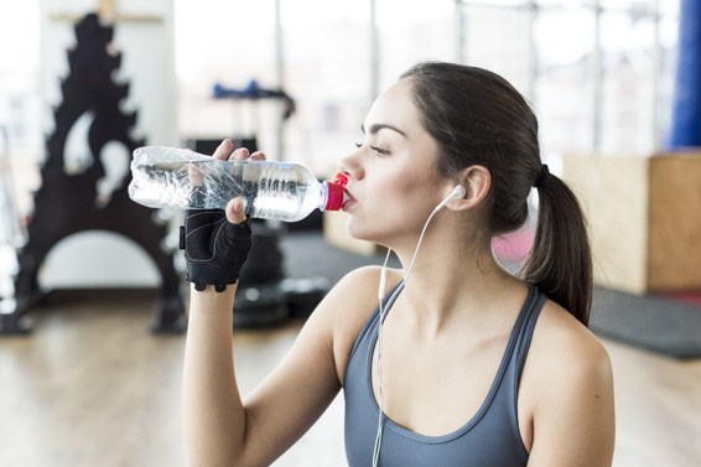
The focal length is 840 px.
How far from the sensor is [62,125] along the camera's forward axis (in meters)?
3.72

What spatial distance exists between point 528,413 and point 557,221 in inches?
11.8

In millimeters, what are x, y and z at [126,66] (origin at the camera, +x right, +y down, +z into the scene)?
(-1183, -885, 4420)

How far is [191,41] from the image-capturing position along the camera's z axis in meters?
6.62

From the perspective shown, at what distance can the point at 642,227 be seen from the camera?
442 cm

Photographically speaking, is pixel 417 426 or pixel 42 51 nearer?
pixel 417 426

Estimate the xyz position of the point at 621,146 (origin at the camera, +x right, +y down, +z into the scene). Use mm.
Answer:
(2705, -867, 8372)

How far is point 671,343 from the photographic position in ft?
11.0

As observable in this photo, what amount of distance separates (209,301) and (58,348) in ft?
8.27

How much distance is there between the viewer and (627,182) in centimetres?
454

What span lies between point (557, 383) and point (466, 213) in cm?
28

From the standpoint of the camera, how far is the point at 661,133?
27.3 ft

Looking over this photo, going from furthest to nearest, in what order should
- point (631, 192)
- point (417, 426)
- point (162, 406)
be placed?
point (631, 192), point (162, 406), point (417, 426)

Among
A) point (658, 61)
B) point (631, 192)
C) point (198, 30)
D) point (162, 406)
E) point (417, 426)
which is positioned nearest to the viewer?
point (417, 426)

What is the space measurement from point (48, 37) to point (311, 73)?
3.27 m

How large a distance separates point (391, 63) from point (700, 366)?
15.5 feet

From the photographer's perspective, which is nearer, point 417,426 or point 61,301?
point 417,426

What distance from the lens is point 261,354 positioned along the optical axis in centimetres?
328

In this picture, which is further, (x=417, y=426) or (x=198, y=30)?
(x=198, y=30)

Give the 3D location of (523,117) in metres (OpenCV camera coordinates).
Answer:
(0.24, -0.16, 1.14)

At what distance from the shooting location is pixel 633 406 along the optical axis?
105 inches

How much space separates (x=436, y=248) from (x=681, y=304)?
3.35 m

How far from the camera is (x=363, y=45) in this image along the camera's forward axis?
721 cm
